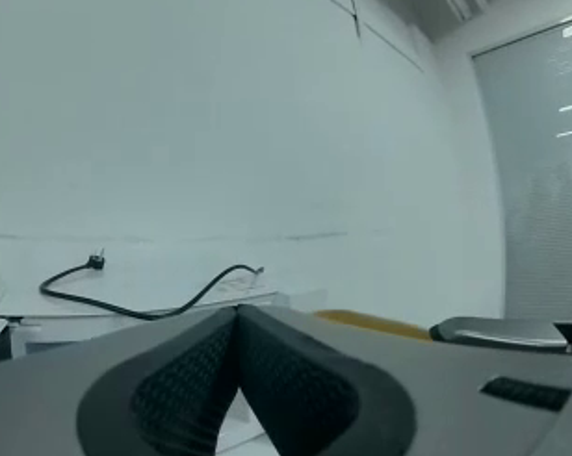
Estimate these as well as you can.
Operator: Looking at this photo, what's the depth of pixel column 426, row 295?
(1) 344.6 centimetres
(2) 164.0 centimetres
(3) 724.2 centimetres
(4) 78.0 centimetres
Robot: (2) 164.0 centimetres
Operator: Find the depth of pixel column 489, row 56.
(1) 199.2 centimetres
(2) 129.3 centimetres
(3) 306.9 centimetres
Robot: (1) 199.2 centimetres
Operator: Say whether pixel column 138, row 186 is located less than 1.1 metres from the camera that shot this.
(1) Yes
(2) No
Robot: (1) Yes
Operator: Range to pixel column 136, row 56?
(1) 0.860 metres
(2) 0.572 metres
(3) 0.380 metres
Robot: (2) 0.572 metres
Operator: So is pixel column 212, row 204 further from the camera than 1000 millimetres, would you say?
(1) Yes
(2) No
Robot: (2) No
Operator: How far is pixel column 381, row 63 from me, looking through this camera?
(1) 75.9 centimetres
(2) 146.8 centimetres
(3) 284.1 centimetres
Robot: (2) 146.8 centimetres
